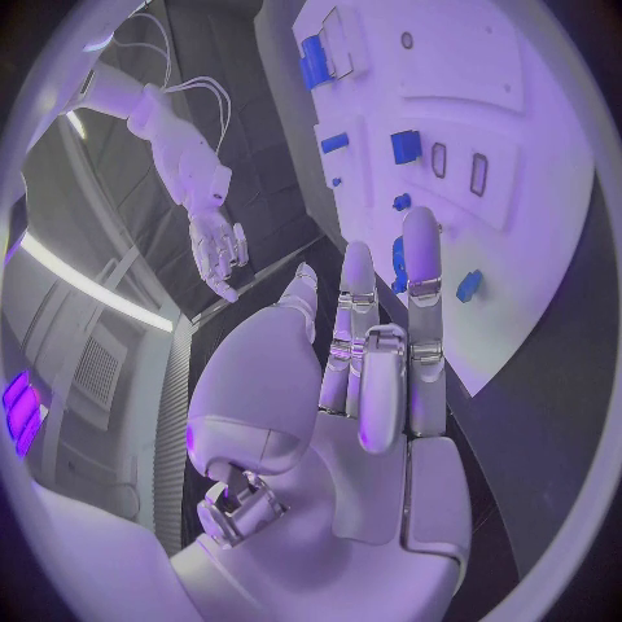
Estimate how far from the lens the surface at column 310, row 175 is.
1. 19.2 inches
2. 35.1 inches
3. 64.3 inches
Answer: 1.
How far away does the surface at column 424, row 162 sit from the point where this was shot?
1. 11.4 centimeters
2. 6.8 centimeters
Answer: 1.
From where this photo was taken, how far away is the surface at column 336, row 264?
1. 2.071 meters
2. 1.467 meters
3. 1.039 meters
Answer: 3.
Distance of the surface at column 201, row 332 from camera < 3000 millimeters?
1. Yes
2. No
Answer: 1.
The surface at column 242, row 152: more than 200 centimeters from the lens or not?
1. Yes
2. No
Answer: 2.
